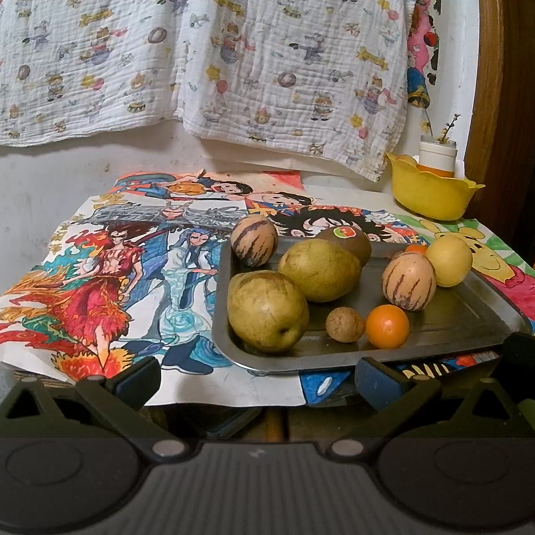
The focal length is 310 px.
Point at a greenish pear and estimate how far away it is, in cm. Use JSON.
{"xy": [268, 312], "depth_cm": 18.1}
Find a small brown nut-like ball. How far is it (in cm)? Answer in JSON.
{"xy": [345, 323], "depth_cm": 20.9}
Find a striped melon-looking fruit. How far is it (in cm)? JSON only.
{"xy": [253, 240], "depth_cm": 29.3}
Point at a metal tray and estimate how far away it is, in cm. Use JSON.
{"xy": [461, 325], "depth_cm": 24.3}
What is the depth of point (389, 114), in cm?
52.4
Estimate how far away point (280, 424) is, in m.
0.168
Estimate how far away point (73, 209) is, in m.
0.580
